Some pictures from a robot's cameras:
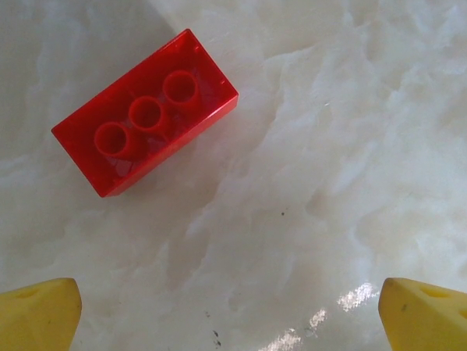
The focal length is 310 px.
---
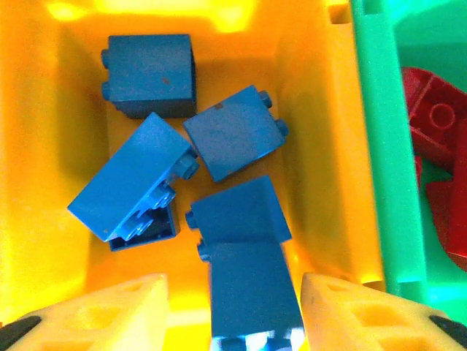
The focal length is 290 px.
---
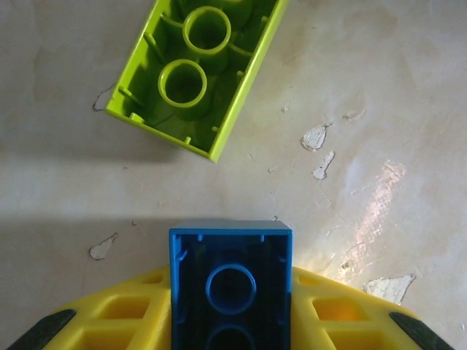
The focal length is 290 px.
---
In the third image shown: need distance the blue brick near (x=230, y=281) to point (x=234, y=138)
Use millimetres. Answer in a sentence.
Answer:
The distance from the blue brick near (x=230, y=281) to point (x=234, y=138) is 46 mm.
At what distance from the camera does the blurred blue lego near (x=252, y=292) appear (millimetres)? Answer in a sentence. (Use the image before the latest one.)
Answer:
The distance between the lens and the blurred blue lego near (x=252, y=292) is 96 mm.
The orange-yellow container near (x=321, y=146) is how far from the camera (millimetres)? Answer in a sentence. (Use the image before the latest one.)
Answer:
The z-distance from the camera to the orange-yellow container near (x=321, y=146) is 103 mm.
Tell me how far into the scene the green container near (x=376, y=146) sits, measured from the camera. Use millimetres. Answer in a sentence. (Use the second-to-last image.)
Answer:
The range from the camera to the green container near (x=376, y=146) is 87 mm.
